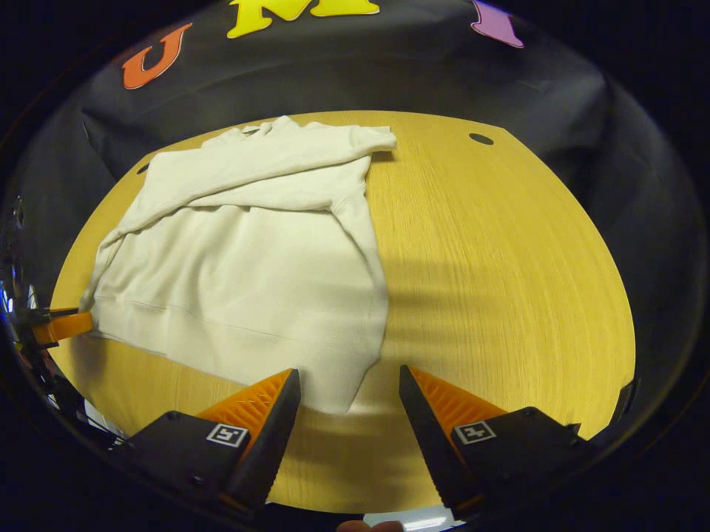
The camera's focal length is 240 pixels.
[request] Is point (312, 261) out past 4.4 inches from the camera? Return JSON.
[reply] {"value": true}
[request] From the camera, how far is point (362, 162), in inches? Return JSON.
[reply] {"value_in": 11.3}
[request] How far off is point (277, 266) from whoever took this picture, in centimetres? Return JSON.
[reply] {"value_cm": 19.8}
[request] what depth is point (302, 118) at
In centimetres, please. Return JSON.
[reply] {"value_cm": 46.4}
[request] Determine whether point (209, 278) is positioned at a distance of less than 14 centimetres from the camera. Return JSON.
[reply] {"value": false}
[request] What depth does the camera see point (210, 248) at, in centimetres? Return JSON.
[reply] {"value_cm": 19.9}
